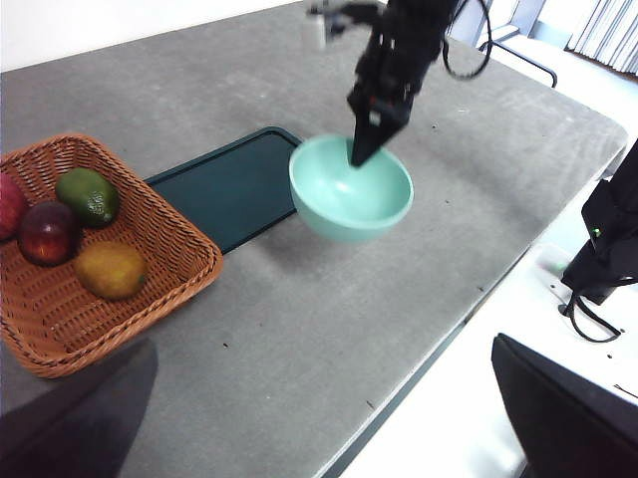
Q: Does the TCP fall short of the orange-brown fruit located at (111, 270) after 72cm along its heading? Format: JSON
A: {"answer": false}
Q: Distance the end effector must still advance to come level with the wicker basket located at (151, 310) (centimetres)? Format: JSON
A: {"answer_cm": 26.0}
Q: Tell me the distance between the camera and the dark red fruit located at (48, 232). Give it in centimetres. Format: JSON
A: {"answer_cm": 45.9}
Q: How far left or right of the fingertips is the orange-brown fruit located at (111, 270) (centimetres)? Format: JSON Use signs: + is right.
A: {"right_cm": -21.1}
